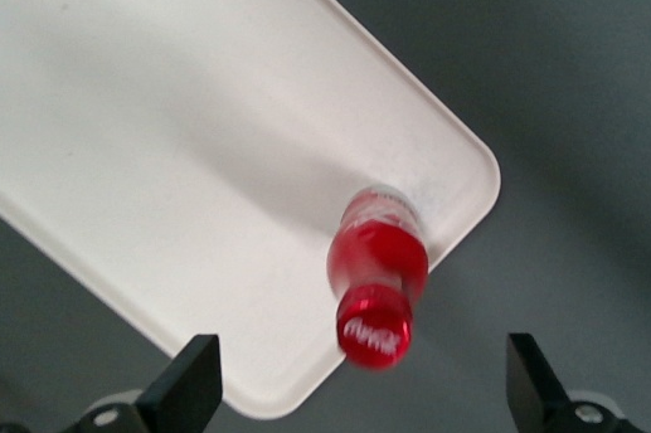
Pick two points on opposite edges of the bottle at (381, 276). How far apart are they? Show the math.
Actual size ~ 4.7 cm
Endpoints: (329, 276), (426, 276)
Apparent size = 426 - 329 = 97 px
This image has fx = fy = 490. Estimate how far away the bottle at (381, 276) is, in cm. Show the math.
Depth = focal length * actual size / apparent size = 490 * 4.7 / 97 = 23.7 cm
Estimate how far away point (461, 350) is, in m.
0.369
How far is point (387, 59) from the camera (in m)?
0.338
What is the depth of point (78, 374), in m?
0.360
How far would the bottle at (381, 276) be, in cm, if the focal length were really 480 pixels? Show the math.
Depth = focal length * actual size / apparent size = 480 * 4.7 / 97 = 23.3 cm
